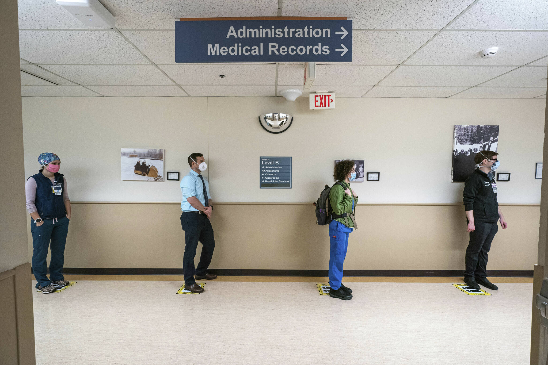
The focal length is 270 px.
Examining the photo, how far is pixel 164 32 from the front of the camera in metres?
2.05

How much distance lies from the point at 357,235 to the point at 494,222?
70.0 inches

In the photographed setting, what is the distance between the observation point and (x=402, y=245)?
3.96m

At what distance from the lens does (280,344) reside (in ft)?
7.76

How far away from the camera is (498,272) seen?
3994 mm

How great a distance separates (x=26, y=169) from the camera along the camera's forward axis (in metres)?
3.94

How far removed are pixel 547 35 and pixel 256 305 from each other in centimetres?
356

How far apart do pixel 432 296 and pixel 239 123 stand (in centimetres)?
340

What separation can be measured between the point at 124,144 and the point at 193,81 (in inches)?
61.9

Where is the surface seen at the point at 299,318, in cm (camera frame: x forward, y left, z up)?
(278, -26, -142)

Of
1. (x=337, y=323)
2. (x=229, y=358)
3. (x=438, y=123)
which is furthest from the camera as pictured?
(x=438, y=123)

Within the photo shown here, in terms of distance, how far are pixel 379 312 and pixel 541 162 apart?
3.61 metres

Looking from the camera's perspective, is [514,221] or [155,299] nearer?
[155,299]

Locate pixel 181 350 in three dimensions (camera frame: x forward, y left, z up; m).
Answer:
(2.29, 0.79, -1.44)

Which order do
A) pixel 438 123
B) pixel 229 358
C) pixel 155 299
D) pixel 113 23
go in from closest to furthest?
pixel 113 23 < pixel 229 358 < pixel 155 299 < pixel 438 123

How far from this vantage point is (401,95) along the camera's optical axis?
3742 mm

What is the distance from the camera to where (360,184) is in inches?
156

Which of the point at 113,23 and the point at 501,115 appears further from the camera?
the point at 501,115

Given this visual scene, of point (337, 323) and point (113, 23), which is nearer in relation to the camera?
point (113, 23)

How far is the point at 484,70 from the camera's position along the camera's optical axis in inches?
109

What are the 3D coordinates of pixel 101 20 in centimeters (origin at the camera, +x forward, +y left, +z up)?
(179, 115, 108)

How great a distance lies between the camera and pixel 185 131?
391cm

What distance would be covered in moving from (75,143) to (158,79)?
185cm
